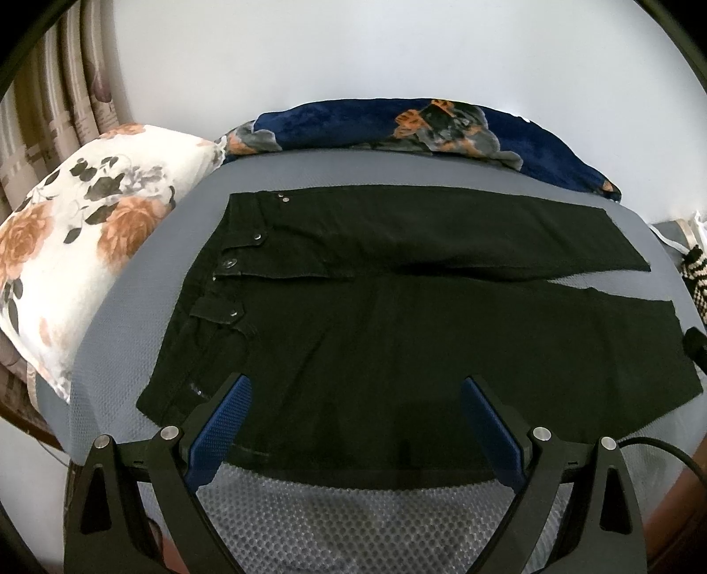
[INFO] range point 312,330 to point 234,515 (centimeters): 17.2
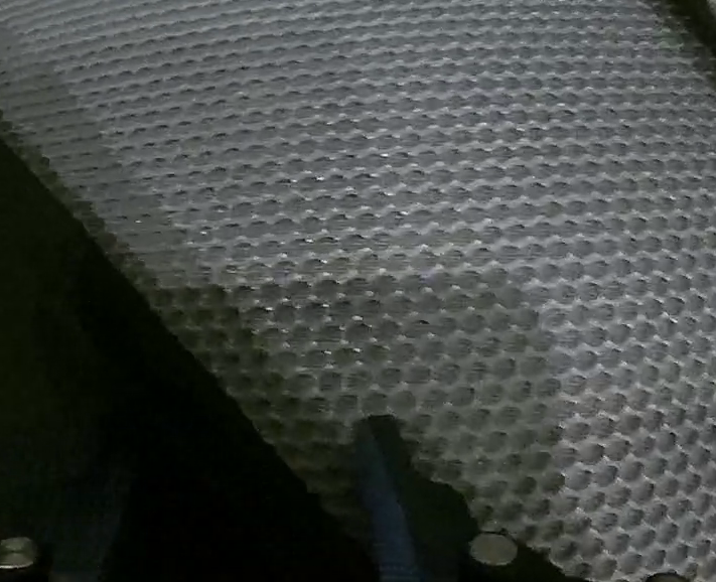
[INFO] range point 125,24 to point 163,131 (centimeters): 4.0
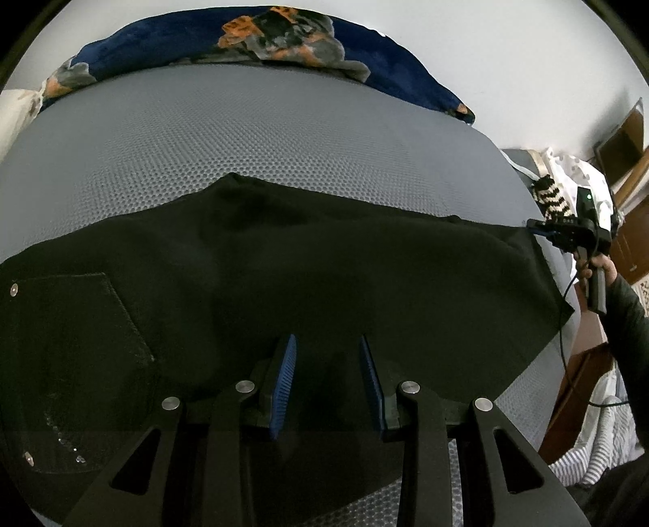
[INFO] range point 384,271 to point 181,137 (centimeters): 22.6
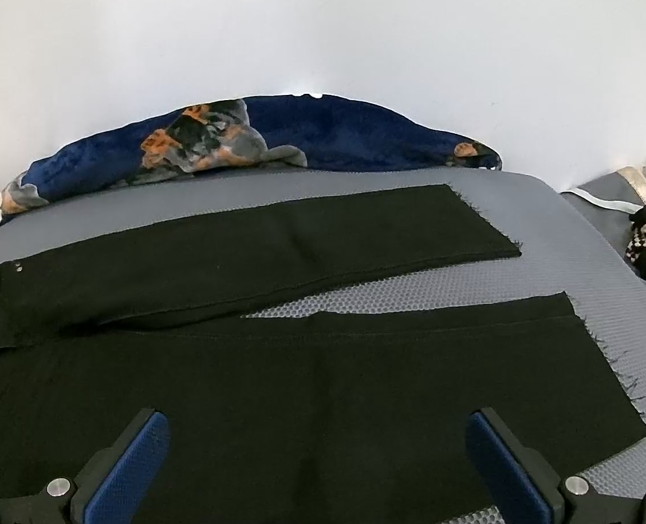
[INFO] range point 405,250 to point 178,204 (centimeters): 34.3
